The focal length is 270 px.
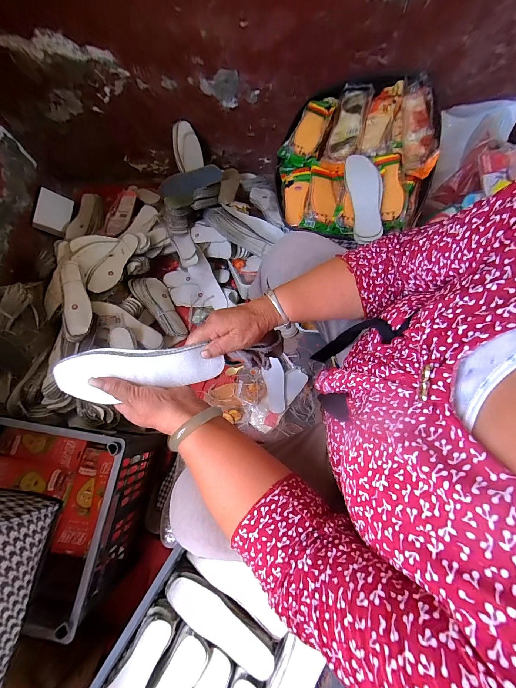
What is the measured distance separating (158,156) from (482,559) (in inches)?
51.52

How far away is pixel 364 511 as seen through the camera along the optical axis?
234 mm

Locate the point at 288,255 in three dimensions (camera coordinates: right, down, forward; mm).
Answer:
(49, -141, 425)

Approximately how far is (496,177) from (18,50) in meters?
1.249

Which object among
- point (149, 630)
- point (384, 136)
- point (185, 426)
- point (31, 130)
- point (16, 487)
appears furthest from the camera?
point (31, 130)

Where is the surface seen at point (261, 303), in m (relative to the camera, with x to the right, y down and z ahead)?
(0.005, -0.054, 0.352)

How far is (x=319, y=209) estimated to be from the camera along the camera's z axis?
25.24 inches

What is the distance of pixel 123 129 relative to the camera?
92.6 centimetres

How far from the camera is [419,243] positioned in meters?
0.309

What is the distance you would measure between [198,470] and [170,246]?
80.8 cm

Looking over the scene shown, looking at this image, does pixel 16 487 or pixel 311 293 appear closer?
pixel 311 293

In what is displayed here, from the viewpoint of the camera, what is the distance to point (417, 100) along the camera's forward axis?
2.042ft

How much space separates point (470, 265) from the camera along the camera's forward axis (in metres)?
0.235

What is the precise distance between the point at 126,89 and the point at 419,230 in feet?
3.279

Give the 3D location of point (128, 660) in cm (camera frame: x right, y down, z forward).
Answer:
(-23.9, 58.4, 49.4)

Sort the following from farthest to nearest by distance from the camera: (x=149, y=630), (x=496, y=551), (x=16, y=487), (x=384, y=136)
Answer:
(x=16, y=487) > (x=384, y=136) > (x=149, y=630) > (x=496, y=551)

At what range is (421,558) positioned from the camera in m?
0.175

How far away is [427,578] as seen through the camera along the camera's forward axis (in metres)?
0.166

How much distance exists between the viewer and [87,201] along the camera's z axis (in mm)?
1064

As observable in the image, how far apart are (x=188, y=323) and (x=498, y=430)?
2.779ft

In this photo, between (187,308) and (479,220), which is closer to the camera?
(479,220)

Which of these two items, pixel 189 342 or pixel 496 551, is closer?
pixel 496 551

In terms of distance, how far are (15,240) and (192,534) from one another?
1.125 metres
